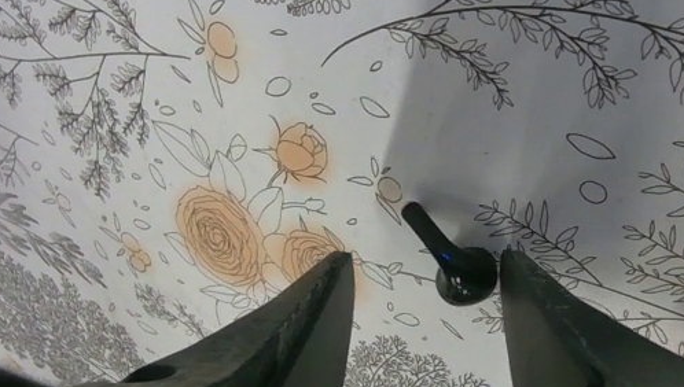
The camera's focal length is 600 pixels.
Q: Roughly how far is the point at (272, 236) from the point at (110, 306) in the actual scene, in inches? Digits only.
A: 4.6
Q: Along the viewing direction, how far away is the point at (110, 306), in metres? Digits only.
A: 0.279
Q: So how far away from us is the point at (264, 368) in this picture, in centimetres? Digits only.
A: 8.1
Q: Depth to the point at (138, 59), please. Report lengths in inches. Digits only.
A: 7.8
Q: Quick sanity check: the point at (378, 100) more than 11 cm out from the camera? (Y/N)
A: Y
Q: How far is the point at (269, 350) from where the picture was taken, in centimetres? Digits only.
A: 8.7
